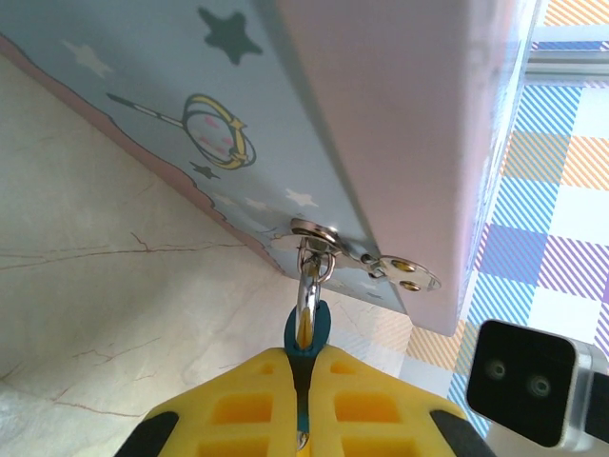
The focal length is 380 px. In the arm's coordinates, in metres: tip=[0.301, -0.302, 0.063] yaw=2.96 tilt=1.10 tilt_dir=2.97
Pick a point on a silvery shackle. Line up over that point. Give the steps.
Silvery shackle: at (309, 286)
Going straight down, the gripper lands at: (173, 321)
Offset right in the image ~ 0.003 m
Offset up in the image ~ 0.023 m
Image right, in the arm's axes = (cos(yaw), sin(yaw)) = (cos(2.96), sin(2.96)) = (-0.984, 0.181)
Image up, in the arm's axes = (-sin(yaw), cos(yaw)) = (-0.181, -0.984)
Move = offset right * image right + offset up * image up = 0.003 * (-0.984, 0.181) + 0.023 * (-0.181, -0.984) = (-0.007, -0.022) m
Goal = tip + move = (0.301, -0.302) + (-0.007, -0.022) = (0.294, -0.324) m
Length of the move = sqrt((-0.007)**2 + (-0.022)**2) = 0.023 m
Lined up already (within 0.02 m)? 0.023 >= 0.02, so no
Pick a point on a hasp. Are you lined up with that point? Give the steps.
Hasp: at (320, 234)
Going straight down, the gripper lands at: (173, 321)
Offset right in the image ~ 0.005 m
Offset up in the image ~ 0.035 m
Image right, in the arm's axes = (cos(yaw), sin(yaw)) = (cos(2.96), sin(2.96)) = (-0.984, 0.181)
Image up, in the arm's axes = (-sin(yaw), cos(yaw)) = (-0.181, -0.984)
Move = offset right * image right + offset up * image up = 0.005 * (-0.984, 0.181) + 0.035 * (-0.181, -0.984) = (-0.011, -0.034) m
Goal = tip + move = (0.301, -0.302) + (-0.011, -0.034) = (0.290, -0.336) m
Length of the move = sqrt((-0.011)**2 + (-0.034)**2) = 0.036 m
Lined up (within 0.02 m)? 0.036 >= 0.02, so no
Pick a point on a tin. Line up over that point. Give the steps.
Tin: at (381, 114)
Going straight down, the gripper lands at: (173, 321)
Offset right in the image ~ -0.020 m, after correcting for the viewing angle (in raw pixels, the point is right of the landing spot)
Offset up in the image ~ 0.064 m
Image right, in the arm's axes = (cos(yaw), sin(yaw)) = (cos(2.96), sin(2.96)) = (-0.984, 0.181)
Image up, in the arm's axes = (-sin(yaw), cos(yaw)) = (-0.181, -0.984)
Move = offset right * image right + offset up * image up = -0.020 * (-0.984, 0.181) + 0.064 * (-0.181, -0.984) = (0.008, -0.067) m
Goal = tip + move = (0.301, -0.302) + (0.008, -0.067) = (0.309, -0.369) m
Length of the move = sqrt(0.008**2 + (-0.067)**2) = 0.067 m
Lined up already (within 0.02 m)? 0.067 >= 0.02, so no
